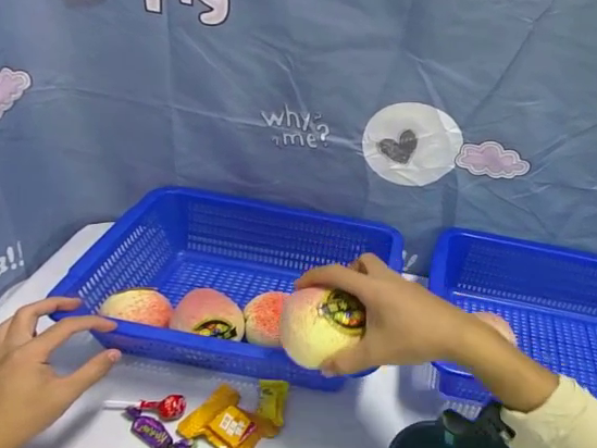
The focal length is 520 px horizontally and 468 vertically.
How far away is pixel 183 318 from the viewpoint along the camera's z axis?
587mm

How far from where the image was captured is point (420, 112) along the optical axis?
603mm

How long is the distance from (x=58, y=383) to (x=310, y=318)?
22.1 cm

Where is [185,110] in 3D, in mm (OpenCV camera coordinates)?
(-138, -158, 677)

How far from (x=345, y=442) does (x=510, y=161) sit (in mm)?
410

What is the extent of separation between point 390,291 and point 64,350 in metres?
0.398

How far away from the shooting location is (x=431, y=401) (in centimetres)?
60.1

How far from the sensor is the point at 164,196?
2.367 feet

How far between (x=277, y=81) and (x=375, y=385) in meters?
0.413

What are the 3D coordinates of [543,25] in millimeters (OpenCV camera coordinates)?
(254, -231, 508)

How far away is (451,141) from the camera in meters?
0.619

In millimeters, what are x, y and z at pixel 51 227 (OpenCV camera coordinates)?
(-335, 5, 783)

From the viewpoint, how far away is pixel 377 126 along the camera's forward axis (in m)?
0.626

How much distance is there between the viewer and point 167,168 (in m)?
0.742

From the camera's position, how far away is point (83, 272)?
1.975 feet

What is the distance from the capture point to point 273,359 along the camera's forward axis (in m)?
0.530

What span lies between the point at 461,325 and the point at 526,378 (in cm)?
6.1
